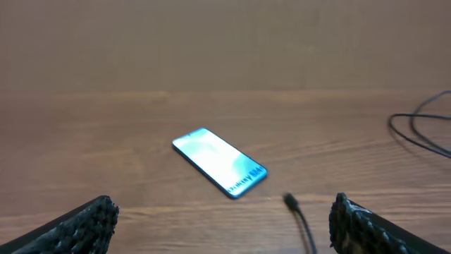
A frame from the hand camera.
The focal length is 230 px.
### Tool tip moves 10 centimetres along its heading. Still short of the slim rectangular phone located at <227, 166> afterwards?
Yep.

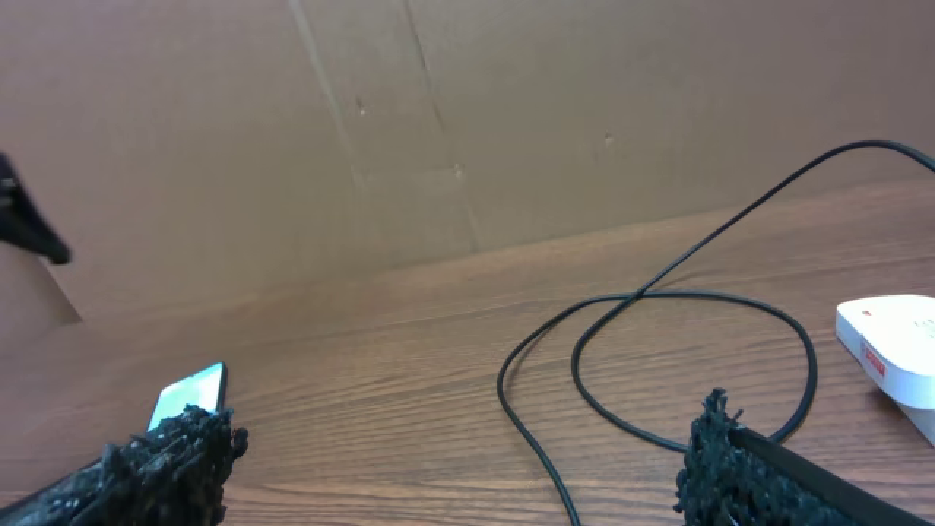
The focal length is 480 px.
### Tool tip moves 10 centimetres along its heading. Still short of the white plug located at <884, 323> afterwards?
Yep.

